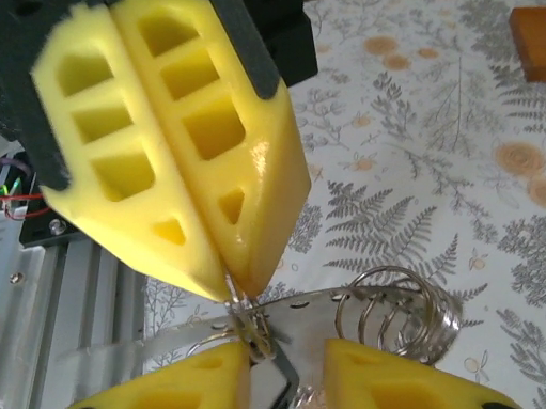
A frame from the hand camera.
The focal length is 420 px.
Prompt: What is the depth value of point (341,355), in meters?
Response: 0.081 meters

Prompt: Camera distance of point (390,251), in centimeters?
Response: 30.7 centimeters

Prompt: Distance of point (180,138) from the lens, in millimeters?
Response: 80 millimeters

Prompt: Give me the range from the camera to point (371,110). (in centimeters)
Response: 41.1 centimeters

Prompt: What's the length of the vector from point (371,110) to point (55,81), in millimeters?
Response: 363 millimeters

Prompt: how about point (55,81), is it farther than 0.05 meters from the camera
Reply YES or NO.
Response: YES

